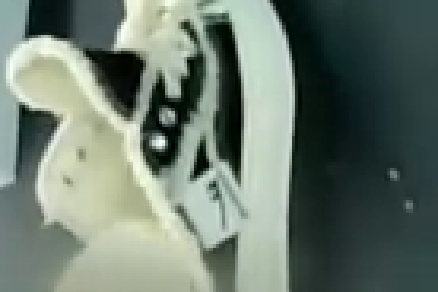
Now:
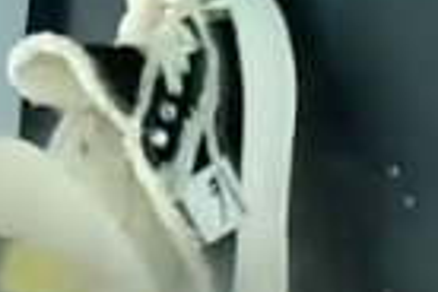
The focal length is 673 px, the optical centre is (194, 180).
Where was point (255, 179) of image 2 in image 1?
[255, 183]
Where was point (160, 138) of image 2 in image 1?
[159, 142]
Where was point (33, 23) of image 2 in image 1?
[32, 25]
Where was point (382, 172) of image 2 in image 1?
[382, 177]
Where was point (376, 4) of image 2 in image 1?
[376, 7]
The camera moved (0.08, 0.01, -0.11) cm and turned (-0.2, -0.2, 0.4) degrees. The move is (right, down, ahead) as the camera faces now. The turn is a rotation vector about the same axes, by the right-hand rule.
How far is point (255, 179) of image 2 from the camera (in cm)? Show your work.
Same point in image 1: (255, 183)
Lens distortion: small
Corrected for the turn = (255, 183) rotated by (0.2, 0.2, -0.4) degrees = (257, 180)
Parallax in x = 257 - 255 = 2 px, too small to triangulate
Depth by eye ≈ 34.9 cm
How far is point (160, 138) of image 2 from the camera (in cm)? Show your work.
Same point in image 1: (159, 142)
Lens distortion: small
Corrected for the turn = (159, 142) rotated by (0.2, 0.2, -0.4) degrees = (161, 140)
Parallax in y = 140 - 138 = 2 px, too small to triangulate
Depth by eye ≈ 32.0 cm
